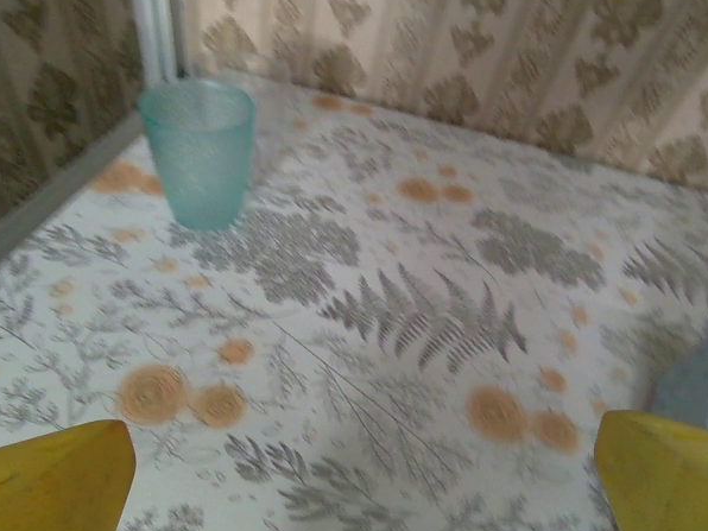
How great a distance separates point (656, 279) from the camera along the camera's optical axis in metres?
0.428

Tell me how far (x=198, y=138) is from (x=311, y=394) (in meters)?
0.181

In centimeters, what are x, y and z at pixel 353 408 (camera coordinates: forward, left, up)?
(28.9, 0.0, -8.9)

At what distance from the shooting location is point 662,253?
0.459 meters

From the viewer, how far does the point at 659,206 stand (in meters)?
0.521

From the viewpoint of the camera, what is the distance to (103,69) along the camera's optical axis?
49.8 centimetres

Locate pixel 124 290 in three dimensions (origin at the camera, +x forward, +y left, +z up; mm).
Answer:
(323, 161, -18)

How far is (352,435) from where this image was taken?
0.906 feet

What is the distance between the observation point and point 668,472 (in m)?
0.073

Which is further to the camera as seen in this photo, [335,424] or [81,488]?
[335,424]

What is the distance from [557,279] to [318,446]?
25.9 cm

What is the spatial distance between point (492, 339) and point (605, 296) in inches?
5.14

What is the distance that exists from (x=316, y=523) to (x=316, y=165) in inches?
12.86

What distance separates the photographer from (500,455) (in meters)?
0.282

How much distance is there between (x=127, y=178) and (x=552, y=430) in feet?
1.286

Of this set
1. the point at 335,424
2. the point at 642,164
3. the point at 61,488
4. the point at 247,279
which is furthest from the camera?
the point at 642,164

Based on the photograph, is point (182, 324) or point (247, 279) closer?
point (182, 324)

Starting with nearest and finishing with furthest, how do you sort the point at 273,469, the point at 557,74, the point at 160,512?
the point at 160,512, the point at 273,469, the point at 557,74

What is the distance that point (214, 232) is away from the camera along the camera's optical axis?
14.82 inches

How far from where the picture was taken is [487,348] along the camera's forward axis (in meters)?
0.339

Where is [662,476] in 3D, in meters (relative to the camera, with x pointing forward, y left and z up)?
(0.075, -0.050, -0.035)

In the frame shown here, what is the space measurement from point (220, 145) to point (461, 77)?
1.145 feet
